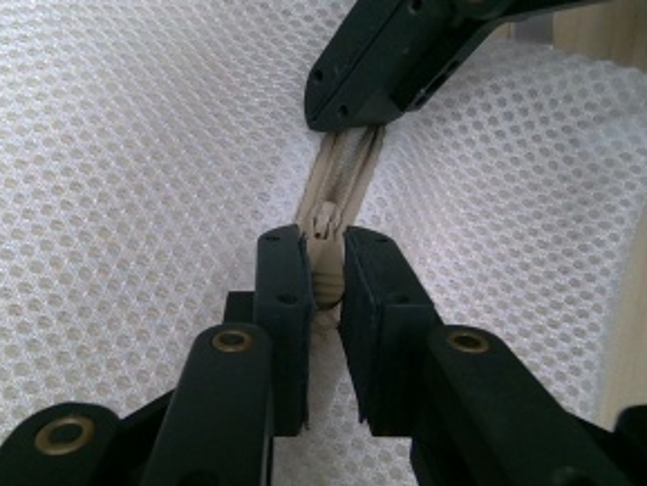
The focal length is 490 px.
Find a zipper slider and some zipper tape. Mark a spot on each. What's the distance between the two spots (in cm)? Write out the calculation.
Zipper slider: at (325, 238), depth ≈ 10.7 cm
Zipper tape: at (341, 169), depth ≈ 12.5 cm
Offset in the image plane ≈ 2.0 cm
Depth offset = 12.5 - 10.7 = 1.8 cm
Distance = √(offset in the image plane² + depth offset²) = √(2.0² + 1.8²) = 2.7 cm
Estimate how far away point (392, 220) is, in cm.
12.4
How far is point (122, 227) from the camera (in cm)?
11.6
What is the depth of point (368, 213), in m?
0.12
